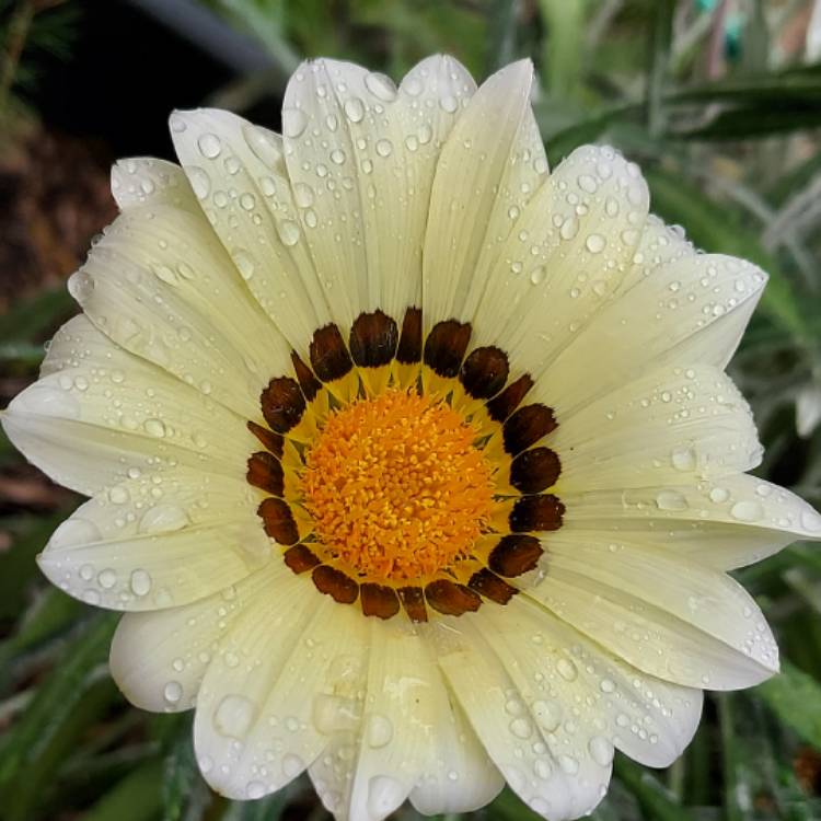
the cream petal at column 368, row 174, width
In centimetres, please.
1.3

teleop here, will the orange disc floret fit between the pads at 4.4 centimetres open? Answer yes or no.
yes

Distance from the orange disc floret at column 397, row 486 to the cream petal at column 368, row 174, in centimetres?
3.1

